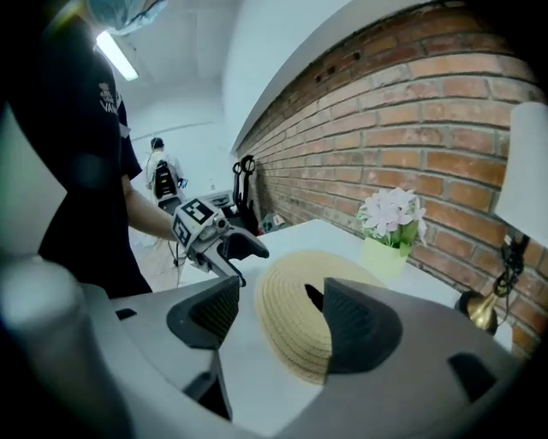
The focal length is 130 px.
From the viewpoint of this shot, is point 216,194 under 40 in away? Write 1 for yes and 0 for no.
0
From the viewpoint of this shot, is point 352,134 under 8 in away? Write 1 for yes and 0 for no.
0
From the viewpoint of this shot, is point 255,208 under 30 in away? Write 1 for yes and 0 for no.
0
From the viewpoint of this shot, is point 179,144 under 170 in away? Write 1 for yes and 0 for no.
1
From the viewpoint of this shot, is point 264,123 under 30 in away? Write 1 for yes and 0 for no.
0
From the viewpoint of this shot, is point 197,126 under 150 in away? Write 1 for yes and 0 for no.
1
